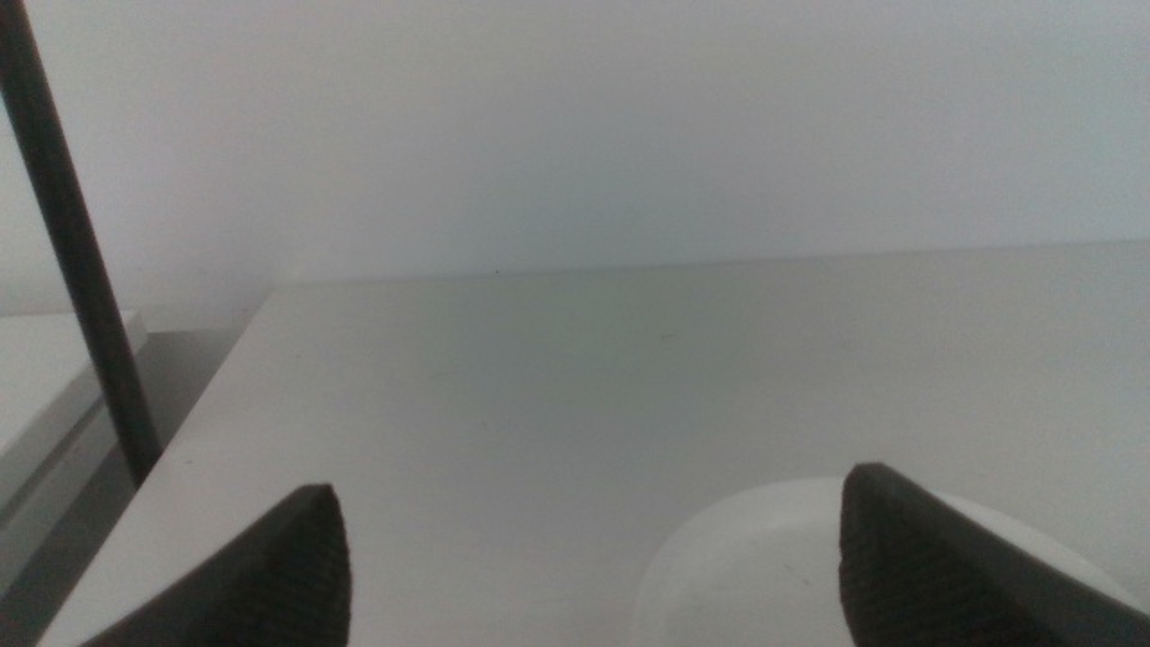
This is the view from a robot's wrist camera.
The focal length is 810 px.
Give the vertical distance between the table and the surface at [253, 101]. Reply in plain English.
Measured up from the table, the surface at [253, 101] is at 14.8 cm.
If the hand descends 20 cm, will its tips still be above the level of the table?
No.
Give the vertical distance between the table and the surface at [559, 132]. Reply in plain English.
Measured up from the table, the surface at [559, 132] is at 11.4 cm.
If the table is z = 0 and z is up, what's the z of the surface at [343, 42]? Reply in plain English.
Relative to the table, the height of the surface at [343, 42] is 18.5 cm.
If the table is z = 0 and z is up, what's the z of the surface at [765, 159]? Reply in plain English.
The surface at [765, 159] is 8.6 cm above the table.
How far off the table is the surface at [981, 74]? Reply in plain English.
Measured up from the table, the surface at [981, 74] is at 14.3 cm.
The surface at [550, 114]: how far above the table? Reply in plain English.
The surface at [550, 114] is 12.8 cm above the table.
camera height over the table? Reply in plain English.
The camera is 24.7 cm above the table.
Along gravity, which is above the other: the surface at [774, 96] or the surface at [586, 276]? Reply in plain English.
Of the surface at [774, 96] and the surface at [586, 276], the surface at [774, 96] is higher.
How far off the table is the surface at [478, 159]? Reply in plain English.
Measured up from the table, the surface at [478, 159] is at 9.7 cm.
